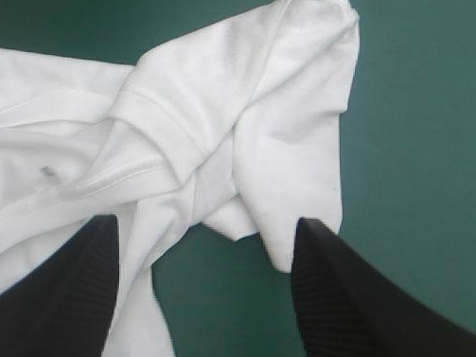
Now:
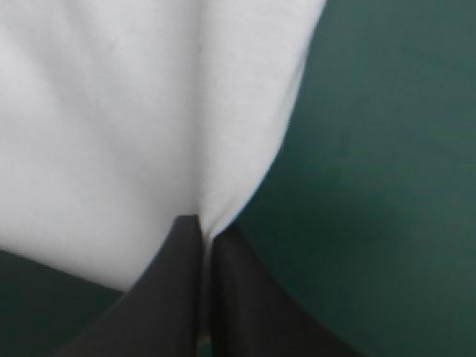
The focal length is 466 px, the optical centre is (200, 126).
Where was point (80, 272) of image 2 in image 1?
out of view
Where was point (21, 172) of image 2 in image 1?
out of view
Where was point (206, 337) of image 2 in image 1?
on the gripper
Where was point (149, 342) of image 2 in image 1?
on the gripper
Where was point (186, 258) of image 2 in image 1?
on the gripper
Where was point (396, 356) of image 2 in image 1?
out of view
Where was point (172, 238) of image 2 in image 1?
on the gripper
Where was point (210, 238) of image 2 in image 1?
on the gripper
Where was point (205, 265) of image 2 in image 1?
on the gripper
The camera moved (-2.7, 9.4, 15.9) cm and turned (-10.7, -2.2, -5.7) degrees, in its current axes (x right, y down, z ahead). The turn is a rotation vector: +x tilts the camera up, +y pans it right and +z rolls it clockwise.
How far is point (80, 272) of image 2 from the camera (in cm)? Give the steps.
In image 1: out of view, so can't triangulate
Estimated depth ≈ 17.0 cm
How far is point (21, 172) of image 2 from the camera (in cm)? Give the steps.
In image 1: out of view, so can't triangulate
Estimated depth ≈ 17.4 cm
